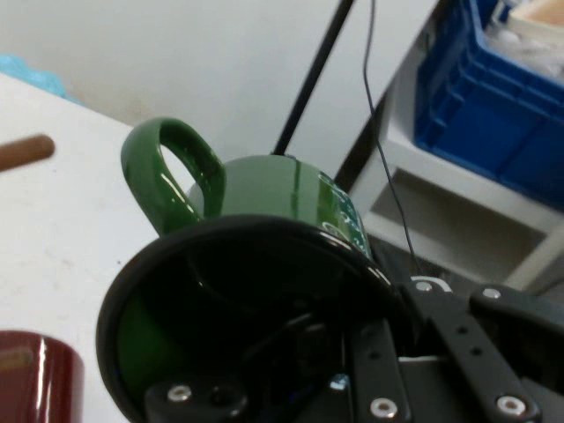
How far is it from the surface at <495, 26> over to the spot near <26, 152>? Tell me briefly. About 42.9 inches.
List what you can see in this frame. A green mug, a black gripper, a dark red object, a brown rod-like tip, a white surface, a blue crate on a white shelf, a thin cable and a bit of light blue material.
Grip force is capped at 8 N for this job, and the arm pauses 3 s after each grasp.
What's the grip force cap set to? The grip force is capped at 8 N.
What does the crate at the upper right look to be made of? Blue plastic
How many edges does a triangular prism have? Nine edges
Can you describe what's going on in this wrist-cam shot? A black gripper is at a green mug with a dark rim, tilted so its open mouth faces the camera. It's beside a white surface with a dark red shiny object and a brown rod-like tip at the left edge. A blue crate sits on a white shelf in the background, with a thin cable hanging in front.
